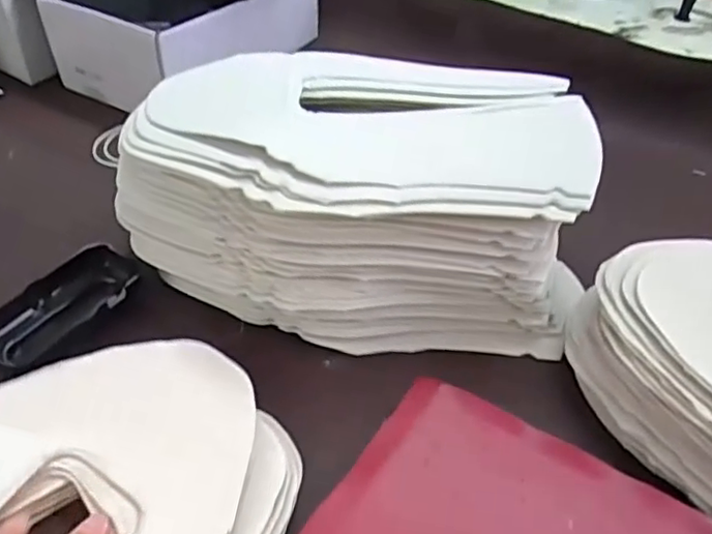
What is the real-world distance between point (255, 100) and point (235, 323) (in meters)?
0.146

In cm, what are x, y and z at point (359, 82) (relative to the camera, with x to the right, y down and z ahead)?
(0.2, -12.6, 44.9)

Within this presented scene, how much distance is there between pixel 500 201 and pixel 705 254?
0.143 metres

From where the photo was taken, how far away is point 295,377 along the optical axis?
1.336 feet

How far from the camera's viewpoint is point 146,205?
42.9cm

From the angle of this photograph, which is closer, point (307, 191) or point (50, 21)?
point (307, 191)

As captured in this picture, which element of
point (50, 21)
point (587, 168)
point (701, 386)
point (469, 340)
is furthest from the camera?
point (50, 21)

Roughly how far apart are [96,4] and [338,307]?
1.402ft

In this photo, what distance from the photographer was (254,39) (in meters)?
0.698

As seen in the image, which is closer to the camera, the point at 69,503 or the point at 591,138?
the point at 69,503

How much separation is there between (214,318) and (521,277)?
0.664ft

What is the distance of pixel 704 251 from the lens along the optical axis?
41.0 cm

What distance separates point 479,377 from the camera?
0.430 meters

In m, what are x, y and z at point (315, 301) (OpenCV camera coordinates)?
(-0.025, 0.021, 0.399)

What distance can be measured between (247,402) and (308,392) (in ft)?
0.155

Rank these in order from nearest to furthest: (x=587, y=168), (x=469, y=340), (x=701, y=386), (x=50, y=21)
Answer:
1. (x=701, y=386)
2. (x=587, y=168)
3. (x=469, y=340)
4. (x=50, y=21)

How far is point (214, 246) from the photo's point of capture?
401 mm

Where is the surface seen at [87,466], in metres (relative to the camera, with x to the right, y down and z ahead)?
(-0.139, 0.103, 0.338)

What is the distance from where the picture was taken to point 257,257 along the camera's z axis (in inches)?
15.22

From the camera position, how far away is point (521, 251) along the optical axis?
1.257 feet

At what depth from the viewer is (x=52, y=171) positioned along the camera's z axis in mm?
566

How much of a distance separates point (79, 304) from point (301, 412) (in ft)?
0.584

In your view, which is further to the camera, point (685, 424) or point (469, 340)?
point (469, 340)
